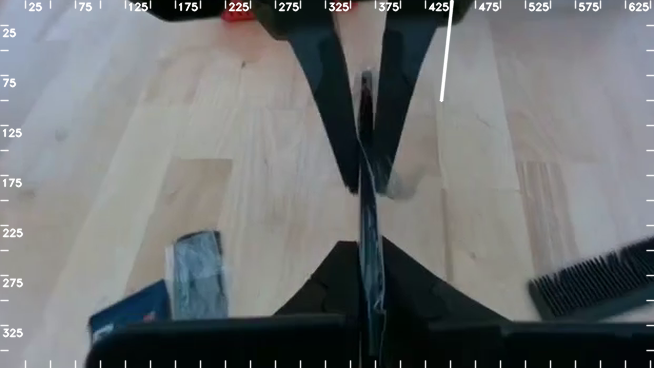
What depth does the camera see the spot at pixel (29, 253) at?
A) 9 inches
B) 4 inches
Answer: A
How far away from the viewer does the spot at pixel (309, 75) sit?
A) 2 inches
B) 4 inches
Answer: B
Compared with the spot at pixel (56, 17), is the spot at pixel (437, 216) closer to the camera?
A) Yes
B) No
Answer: A
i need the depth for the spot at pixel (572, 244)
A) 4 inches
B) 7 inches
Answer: B
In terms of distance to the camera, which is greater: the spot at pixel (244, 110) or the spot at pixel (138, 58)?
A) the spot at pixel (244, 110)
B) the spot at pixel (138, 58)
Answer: B
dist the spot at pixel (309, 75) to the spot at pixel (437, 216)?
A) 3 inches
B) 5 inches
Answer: B
